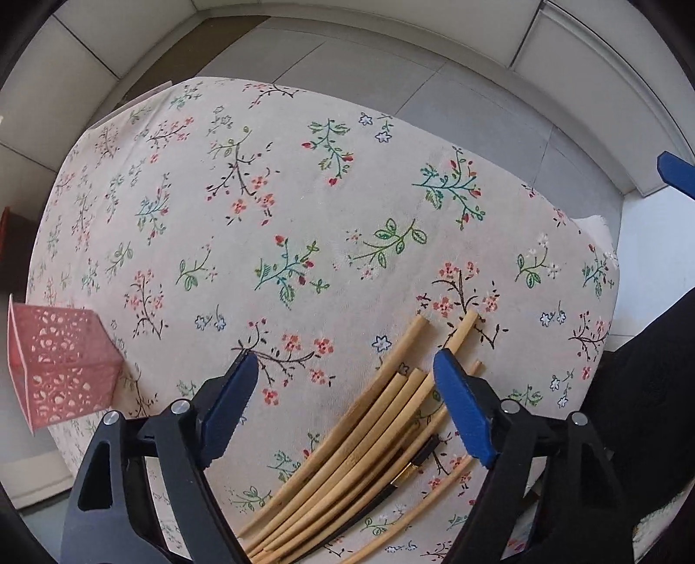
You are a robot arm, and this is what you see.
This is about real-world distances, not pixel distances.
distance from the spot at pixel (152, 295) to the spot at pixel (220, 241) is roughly 7.2 centimeters
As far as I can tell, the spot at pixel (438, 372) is 10.9 centimeters from the camera.
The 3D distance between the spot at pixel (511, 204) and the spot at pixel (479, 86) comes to 53.5 centimeters.
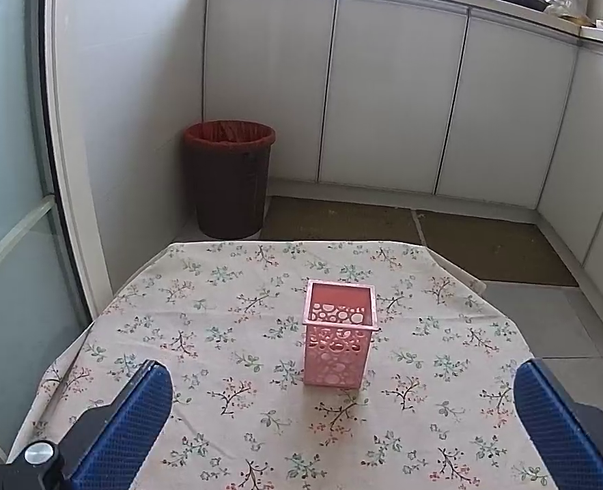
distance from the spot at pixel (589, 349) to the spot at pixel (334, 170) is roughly 95.9 centimeters
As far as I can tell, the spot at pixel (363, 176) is 139.2 centimeters from the camera.
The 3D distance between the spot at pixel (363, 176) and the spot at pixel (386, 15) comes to 54.0 centimeters.
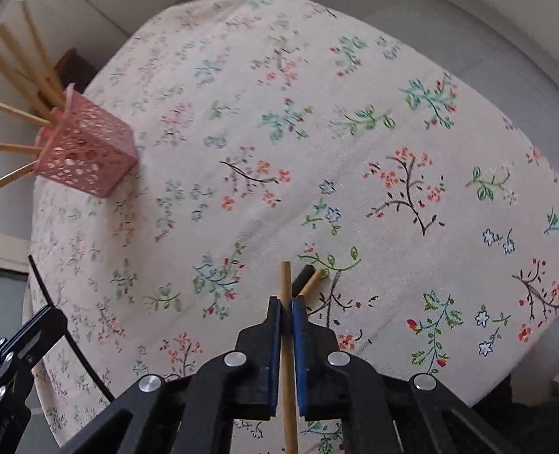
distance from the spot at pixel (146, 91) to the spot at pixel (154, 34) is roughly 13.3 centimeters
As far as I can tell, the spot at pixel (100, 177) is 22.8 centimeters from the camera.
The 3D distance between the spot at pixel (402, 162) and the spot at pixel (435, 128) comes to 3.4 centimeters.
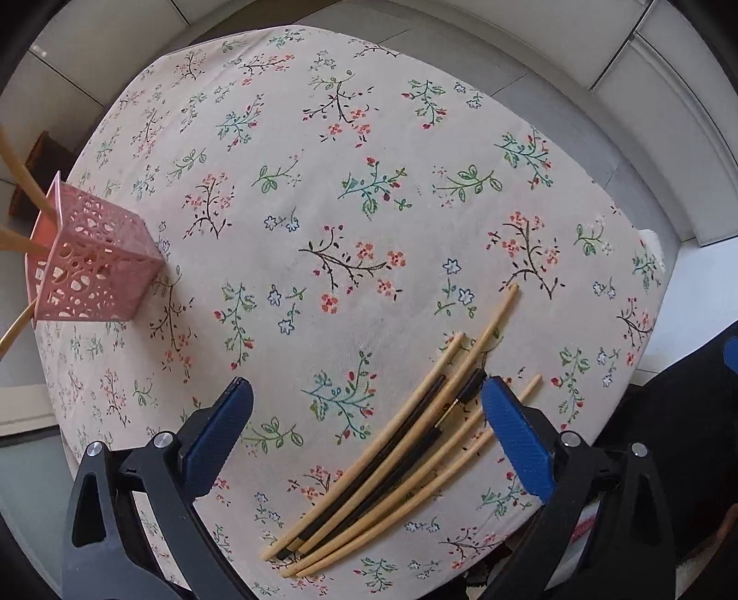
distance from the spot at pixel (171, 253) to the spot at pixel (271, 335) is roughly 10.8 centimeters
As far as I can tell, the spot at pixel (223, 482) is 15.9 centimeters from the camera.
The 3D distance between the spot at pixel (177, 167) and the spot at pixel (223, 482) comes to 25.6 centimeters.
